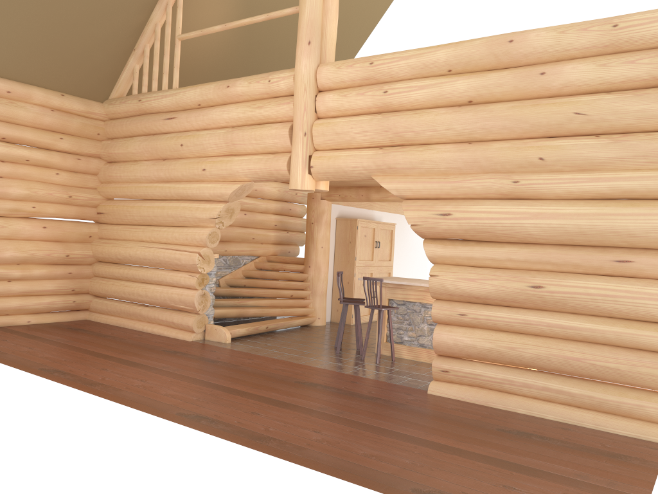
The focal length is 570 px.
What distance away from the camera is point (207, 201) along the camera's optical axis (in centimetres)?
996

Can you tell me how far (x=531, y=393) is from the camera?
21.5ft

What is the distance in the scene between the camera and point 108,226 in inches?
453

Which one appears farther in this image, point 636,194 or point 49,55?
point 49,55

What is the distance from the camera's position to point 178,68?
10.6m

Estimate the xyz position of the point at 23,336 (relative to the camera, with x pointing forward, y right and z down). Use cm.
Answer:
(938, -503, 148)

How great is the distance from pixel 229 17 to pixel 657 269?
9640 millimetres

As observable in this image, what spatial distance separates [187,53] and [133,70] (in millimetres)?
1282

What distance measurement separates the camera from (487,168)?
22.8 feet

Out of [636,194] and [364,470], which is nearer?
[364,470]

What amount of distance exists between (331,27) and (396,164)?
2701 millimetres

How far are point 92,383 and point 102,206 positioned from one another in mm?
5631

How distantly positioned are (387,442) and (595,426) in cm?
243

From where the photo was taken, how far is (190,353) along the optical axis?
8799 millimetres

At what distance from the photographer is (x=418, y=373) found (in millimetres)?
8293

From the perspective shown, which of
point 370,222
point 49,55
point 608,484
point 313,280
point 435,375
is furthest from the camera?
point 370,222

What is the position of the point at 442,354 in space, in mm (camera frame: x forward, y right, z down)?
(7238, 1441, 1359)

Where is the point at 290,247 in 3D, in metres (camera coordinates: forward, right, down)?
(13.79, -0.94, 0.01)

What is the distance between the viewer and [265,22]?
41.6 feet

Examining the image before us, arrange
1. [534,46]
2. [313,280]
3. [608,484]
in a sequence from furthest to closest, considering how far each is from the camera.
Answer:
1. [313,280]
2. [534,46]
3. [608,484]

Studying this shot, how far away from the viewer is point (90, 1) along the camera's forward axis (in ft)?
32.8

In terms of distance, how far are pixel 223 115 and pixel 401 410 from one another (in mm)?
5799

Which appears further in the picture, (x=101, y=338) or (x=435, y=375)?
(x=101, y=338)
